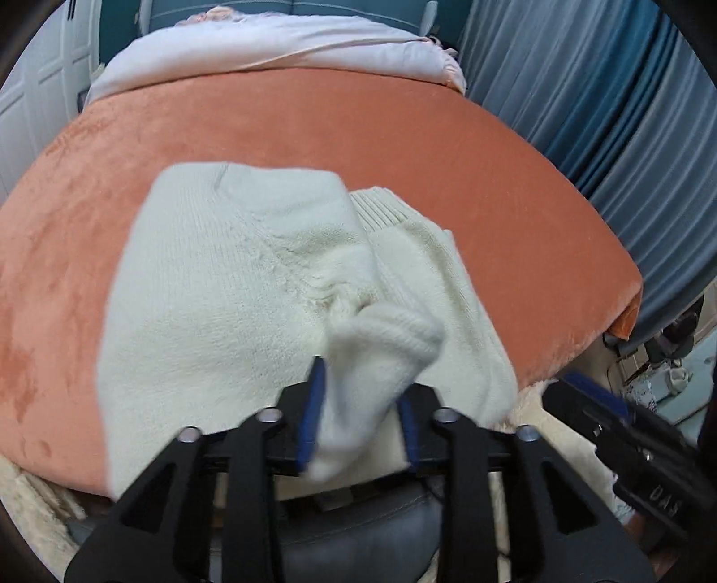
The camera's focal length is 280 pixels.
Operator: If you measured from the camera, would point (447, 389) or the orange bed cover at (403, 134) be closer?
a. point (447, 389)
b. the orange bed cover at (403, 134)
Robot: a. point (447, 389)
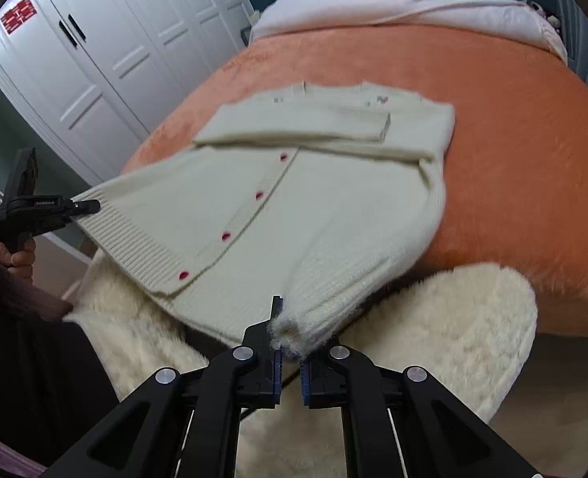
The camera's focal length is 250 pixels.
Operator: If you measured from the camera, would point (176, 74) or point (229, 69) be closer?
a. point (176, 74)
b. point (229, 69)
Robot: b. point (229, 69)
